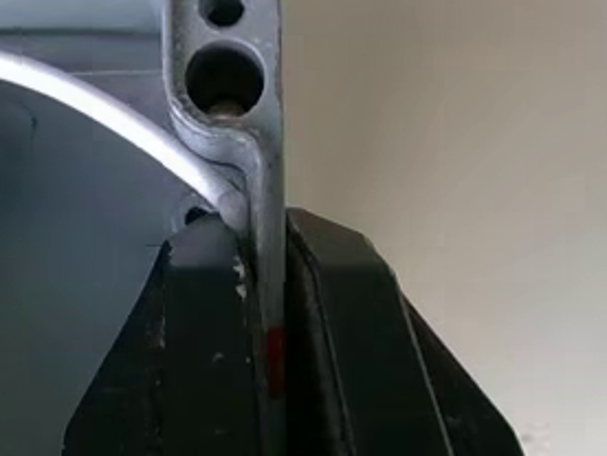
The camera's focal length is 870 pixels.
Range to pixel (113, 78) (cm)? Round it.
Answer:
10 centimetres.
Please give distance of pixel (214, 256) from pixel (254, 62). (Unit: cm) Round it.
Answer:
2 centimetres.
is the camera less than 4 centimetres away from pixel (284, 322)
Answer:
No.
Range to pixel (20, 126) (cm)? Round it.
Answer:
10 centimetres.
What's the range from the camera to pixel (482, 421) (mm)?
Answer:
70 millimetres.
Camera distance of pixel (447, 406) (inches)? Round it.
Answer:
3 inches.
